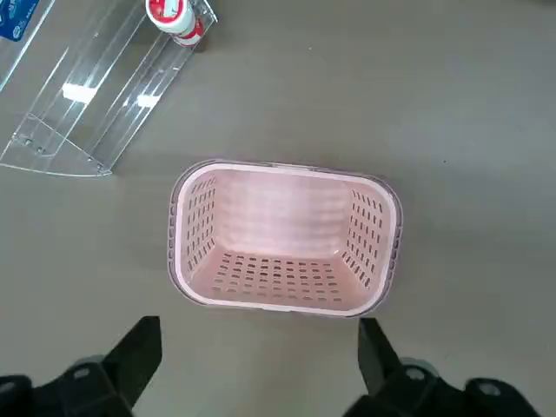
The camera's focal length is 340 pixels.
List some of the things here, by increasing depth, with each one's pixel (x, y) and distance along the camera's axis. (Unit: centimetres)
white and red bottle: [177, 18]; 42.7 cm
pink plastic basket: [267, 236]; 61.2 cm

